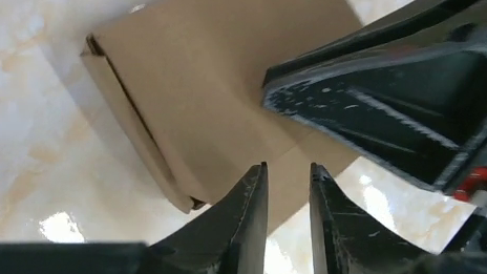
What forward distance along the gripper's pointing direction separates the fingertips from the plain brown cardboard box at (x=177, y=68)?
1.7 inches

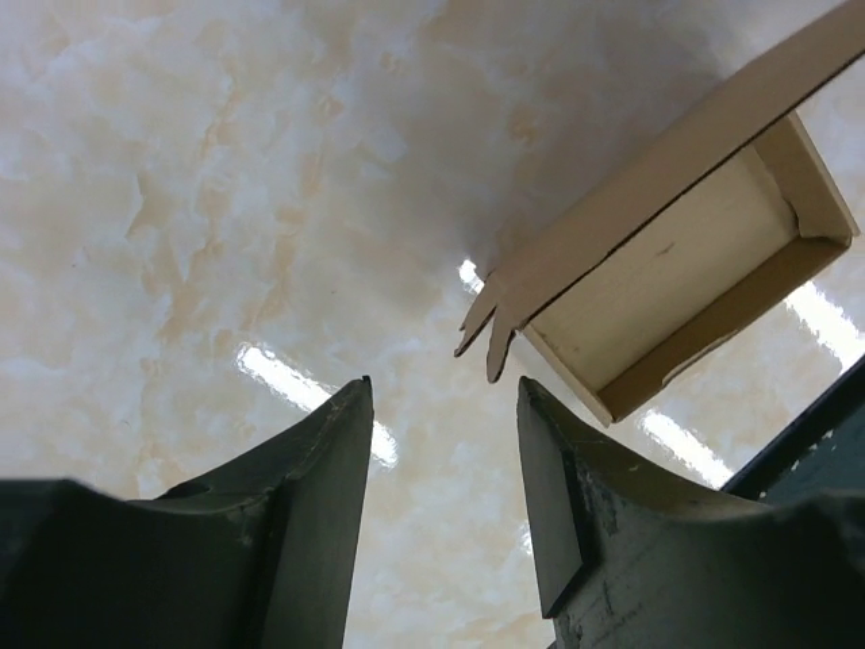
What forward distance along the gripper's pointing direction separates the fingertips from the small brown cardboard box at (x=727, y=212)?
4.3 inches

